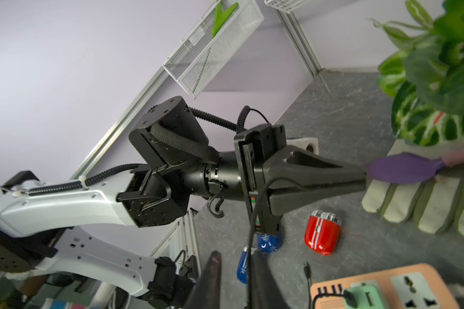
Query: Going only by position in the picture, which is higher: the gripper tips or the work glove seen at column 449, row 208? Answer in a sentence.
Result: The work glove seen at column 449, row 208 is higher in the picture.
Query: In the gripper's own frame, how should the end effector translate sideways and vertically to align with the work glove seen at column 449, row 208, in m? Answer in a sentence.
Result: You'd move 0.296 metres to the right and 0.083 metres down.
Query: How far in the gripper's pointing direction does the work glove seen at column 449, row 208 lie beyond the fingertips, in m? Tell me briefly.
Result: 0.137 metres ahead.
